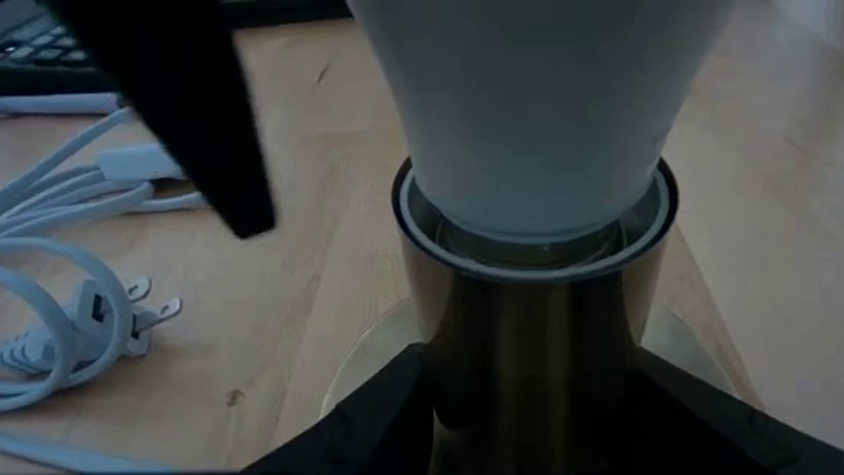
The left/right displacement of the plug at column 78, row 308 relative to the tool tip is 0.131 meters left.
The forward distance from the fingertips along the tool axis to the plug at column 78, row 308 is 0.039 meters.
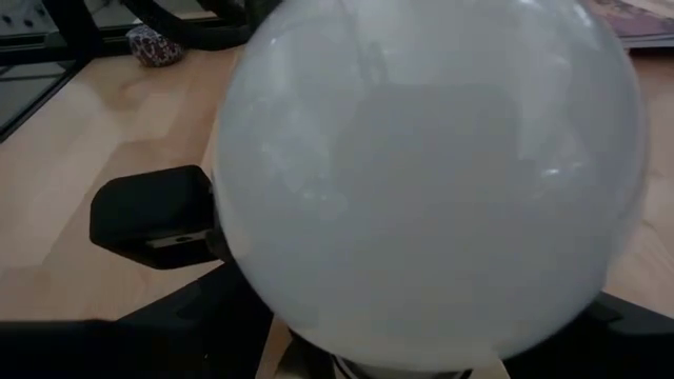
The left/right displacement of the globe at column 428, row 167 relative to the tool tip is 0.003 meters right.
